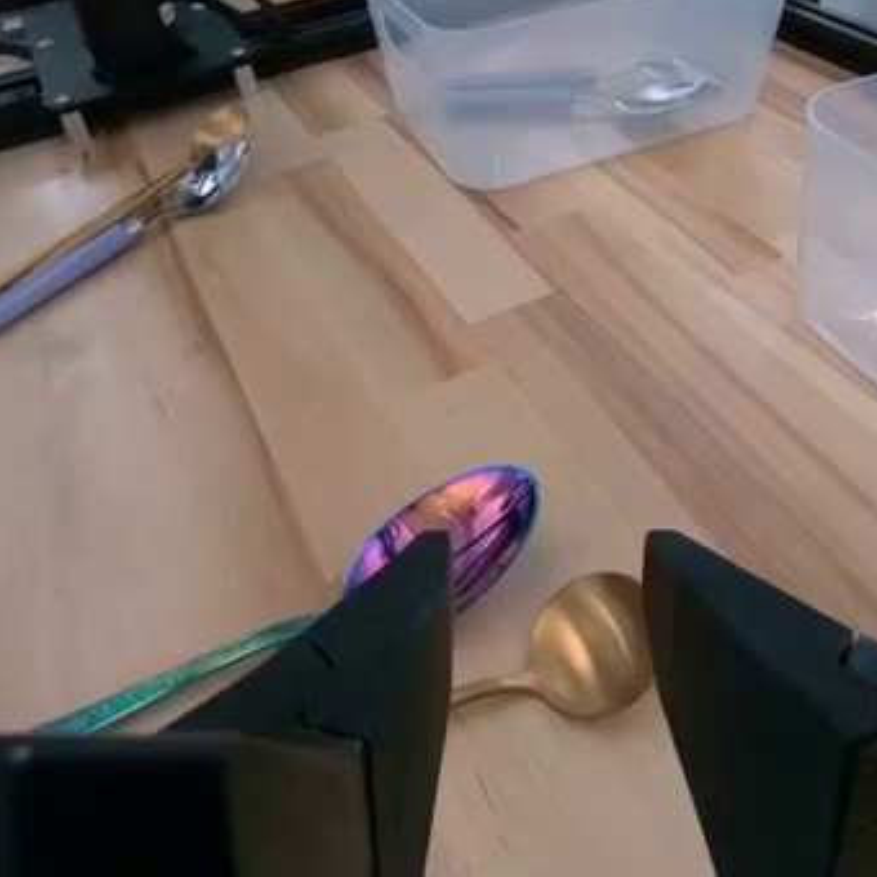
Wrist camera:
If you cut out the teal handle at [117, 708] and the purple spoon at [478, 506] and pasted them in a row reversing their left-to-right order, which would be leftmost, the teal handle at [117, 708] or the purple spoon at [478, 506]? Answer: the purple spoon
If I draw an arrow from the teal handle at [117, 708] to the gripper, does it point right or left? Answer: right
If the photo is cropped starting at the upper edge, would the teal handle at [117, 708] be removed before the purple spoon at [478, 506]? Answer: no
